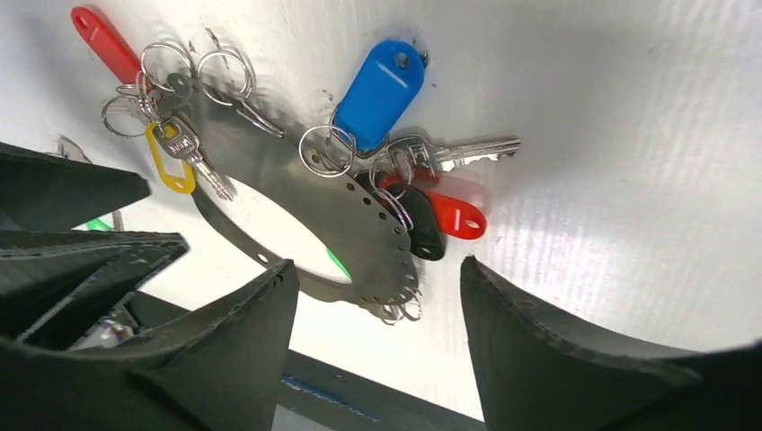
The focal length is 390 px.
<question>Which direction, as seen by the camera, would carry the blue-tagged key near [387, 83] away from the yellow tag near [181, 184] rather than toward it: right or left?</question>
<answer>right</answer>
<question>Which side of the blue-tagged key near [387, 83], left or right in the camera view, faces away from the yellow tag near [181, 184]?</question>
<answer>right</answer>
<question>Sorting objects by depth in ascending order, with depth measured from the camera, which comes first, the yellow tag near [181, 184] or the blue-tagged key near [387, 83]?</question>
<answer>the blue-tagged key</answer>
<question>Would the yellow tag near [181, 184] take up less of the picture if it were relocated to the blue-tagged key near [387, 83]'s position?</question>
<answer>no</answer>
